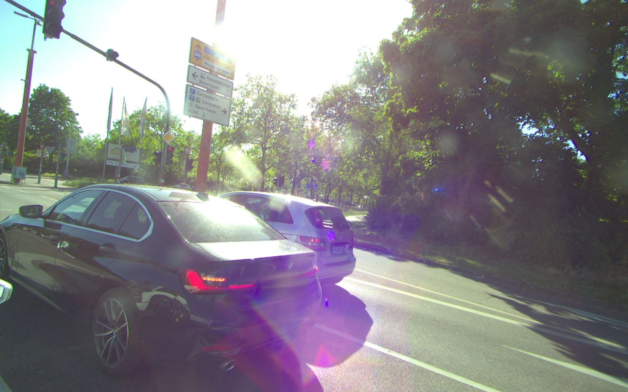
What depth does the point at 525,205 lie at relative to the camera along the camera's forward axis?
14106 millimetres

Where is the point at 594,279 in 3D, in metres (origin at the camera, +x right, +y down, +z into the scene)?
(8.67, 2.22, 10.03)

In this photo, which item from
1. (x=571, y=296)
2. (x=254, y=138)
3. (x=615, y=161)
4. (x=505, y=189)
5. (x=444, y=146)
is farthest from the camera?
(x=254, y=138)

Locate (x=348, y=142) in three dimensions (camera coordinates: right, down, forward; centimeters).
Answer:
(340, -618, 3307)

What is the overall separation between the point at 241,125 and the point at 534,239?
29.1 metres

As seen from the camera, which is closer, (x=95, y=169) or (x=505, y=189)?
(x=505, y=189)

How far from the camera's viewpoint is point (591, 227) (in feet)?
36.5

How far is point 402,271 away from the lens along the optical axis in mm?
9089

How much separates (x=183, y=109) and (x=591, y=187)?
16.8m

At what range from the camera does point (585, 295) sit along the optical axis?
833 centimetres

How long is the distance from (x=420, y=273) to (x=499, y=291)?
6.55 ft

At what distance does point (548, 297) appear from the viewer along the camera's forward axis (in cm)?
835

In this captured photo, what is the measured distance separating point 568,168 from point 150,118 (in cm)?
4154

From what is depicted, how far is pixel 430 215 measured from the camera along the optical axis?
15.6 metres

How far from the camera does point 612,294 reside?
864 cm

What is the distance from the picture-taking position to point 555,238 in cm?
1122

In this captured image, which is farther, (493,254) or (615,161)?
(493,254)

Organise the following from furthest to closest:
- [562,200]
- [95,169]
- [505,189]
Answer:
[95,169] → [505,189] → [562,200]

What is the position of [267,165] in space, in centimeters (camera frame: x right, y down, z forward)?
(-527, -418, 3560)

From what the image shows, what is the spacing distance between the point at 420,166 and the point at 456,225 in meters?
2.92

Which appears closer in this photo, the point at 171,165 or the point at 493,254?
the point at 493,254

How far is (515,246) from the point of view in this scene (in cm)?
1191

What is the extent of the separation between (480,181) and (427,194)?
2.77 meters
